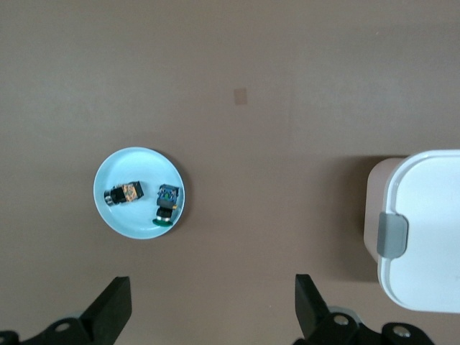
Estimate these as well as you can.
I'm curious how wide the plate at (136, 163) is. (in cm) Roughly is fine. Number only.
18
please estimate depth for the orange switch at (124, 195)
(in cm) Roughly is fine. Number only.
54
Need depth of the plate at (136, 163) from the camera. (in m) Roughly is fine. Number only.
0.55
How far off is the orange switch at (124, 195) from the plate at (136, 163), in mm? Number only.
66
